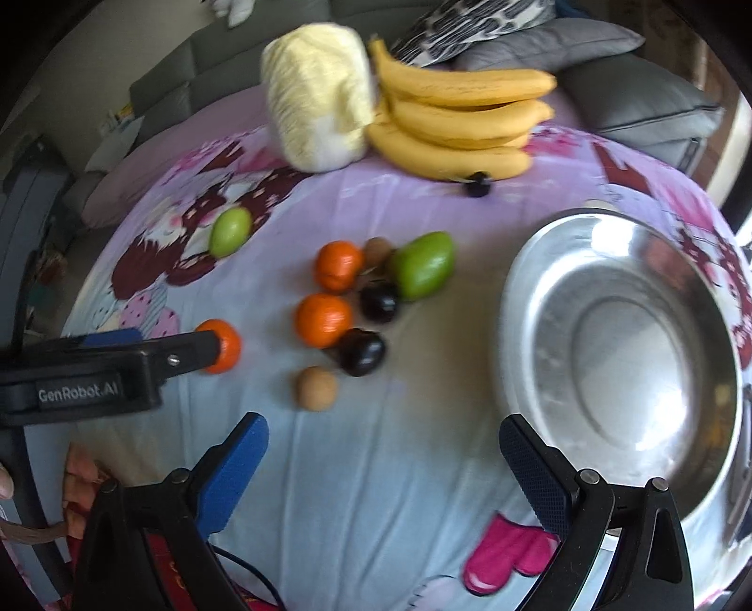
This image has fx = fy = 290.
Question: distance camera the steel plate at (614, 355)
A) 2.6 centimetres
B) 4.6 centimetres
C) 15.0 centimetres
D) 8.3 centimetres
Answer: C)

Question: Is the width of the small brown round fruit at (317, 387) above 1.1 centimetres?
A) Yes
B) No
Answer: A)

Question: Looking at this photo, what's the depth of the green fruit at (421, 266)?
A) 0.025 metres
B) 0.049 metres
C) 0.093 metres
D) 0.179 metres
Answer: D)

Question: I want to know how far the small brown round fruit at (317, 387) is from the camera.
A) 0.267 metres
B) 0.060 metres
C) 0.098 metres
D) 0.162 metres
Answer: D)

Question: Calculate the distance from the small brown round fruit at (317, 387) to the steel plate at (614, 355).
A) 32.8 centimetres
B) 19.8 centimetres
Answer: B)

